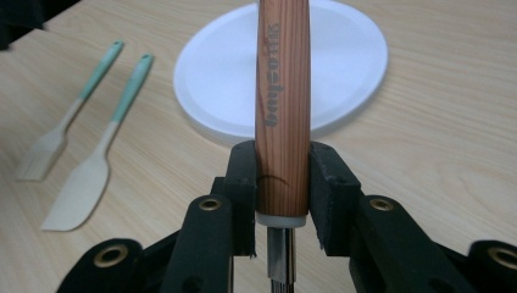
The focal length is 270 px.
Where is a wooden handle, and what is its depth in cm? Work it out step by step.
Position in the image: (282, 117)
Edges: (256, 108), (309, 108)
Size in pixels = 309 − 256 = 53 px
Actual size ≈ 1.7 cm
Depth = focal length × actual size ÷ size in pixels = 270 × 1.7 ÷ 53 = 8.7 cm
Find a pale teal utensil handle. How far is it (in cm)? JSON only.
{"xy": [140, 71], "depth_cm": 29.3}
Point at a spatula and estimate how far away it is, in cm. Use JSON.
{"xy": [83, 188], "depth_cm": 22.3}
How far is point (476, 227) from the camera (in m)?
0.157
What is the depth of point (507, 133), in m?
0.186
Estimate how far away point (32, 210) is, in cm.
22.3
